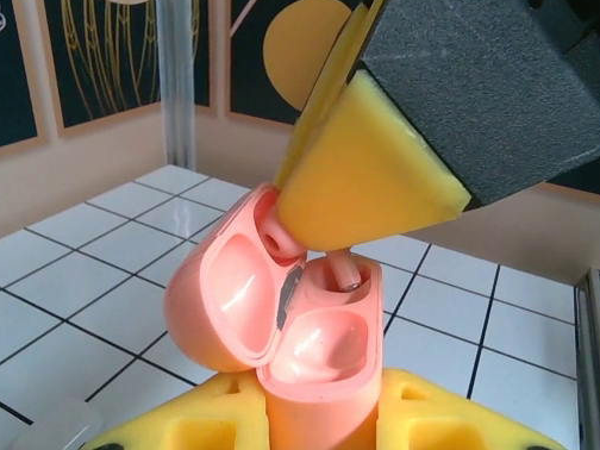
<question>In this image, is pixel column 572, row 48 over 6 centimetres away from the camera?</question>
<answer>Yes</answer>
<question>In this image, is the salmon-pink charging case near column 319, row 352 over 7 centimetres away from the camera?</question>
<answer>Yes</answer>
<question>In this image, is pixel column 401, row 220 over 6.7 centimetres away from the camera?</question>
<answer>Yes</answer>
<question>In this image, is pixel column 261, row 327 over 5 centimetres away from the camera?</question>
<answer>Yes</answer>
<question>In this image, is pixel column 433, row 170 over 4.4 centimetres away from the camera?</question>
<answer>Yes</answer>
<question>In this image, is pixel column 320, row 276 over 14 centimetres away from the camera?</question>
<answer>No</answer>
